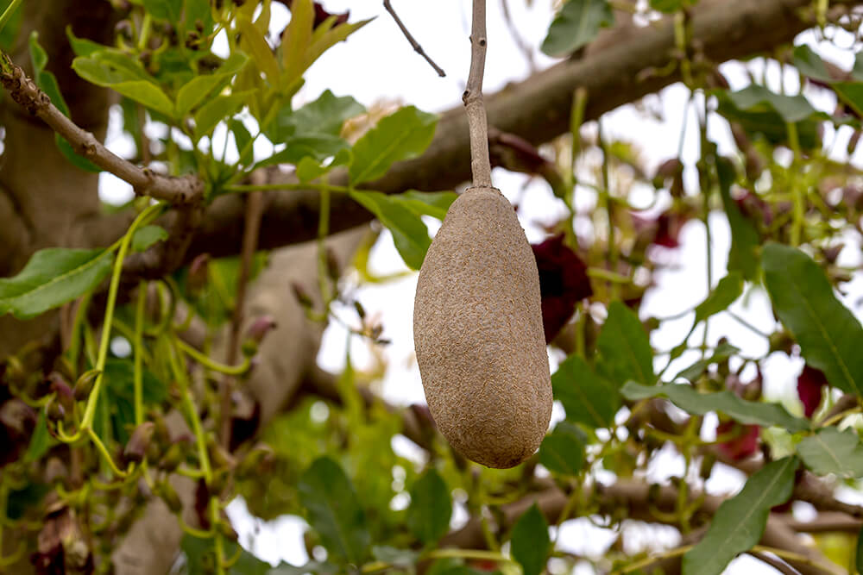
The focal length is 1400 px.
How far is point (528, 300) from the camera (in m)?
1.168
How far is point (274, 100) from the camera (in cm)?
161.7
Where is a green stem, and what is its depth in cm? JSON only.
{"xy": [110, 305], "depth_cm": 160.7}
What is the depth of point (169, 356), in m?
1.927
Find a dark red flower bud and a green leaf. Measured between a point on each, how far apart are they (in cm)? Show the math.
Dark red flower bud: pixel (559, 283), depth ≈ 173.4 cm
Green leaf: pixel (719, 405), depth ≈ 155.5 cm
Difference in the image plane ≈ 21.2 cm
Depth difference = 173.4 - 155.5 = 17.9 cm
Total distance = √(difference in the image plane² + depth difference²) = √(21.2² + 17.9²) = 27.7 cm
